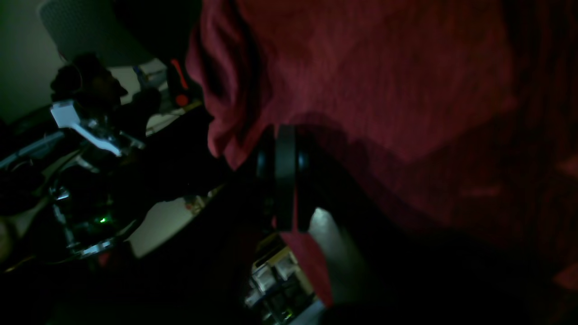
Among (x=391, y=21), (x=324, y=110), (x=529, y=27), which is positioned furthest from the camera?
(x=324, y=110)

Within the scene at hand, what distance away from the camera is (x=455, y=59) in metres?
0.069

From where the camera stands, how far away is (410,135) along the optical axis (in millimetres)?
89

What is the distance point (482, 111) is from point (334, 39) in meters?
0.056

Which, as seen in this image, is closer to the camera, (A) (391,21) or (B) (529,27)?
(B) (529,27)

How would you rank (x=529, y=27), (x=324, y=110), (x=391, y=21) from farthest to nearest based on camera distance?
(x=324, y=110) > (x=391, y=21) > (x=529, y=27)

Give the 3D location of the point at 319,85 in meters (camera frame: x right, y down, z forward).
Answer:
(0.013, -0.034, 0.108)

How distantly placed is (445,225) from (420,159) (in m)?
0.025

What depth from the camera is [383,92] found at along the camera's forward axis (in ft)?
0.297

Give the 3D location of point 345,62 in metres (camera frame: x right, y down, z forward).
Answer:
(0.021, -0.039, 0.096)

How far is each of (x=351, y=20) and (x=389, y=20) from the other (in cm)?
1.4

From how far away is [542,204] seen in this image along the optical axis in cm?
6.8

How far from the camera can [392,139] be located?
0.311 ft

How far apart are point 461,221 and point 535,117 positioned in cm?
3.8

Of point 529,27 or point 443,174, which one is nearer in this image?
point 529,27

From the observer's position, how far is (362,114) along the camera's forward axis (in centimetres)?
10.0

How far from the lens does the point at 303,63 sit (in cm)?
11.0

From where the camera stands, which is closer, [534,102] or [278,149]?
[534,102]

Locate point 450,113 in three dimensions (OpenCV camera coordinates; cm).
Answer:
(5.0, -1.5, 7.7)

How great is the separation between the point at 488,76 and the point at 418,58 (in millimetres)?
20

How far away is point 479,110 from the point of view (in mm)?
71

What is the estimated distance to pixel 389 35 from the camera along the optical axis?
0.263ft
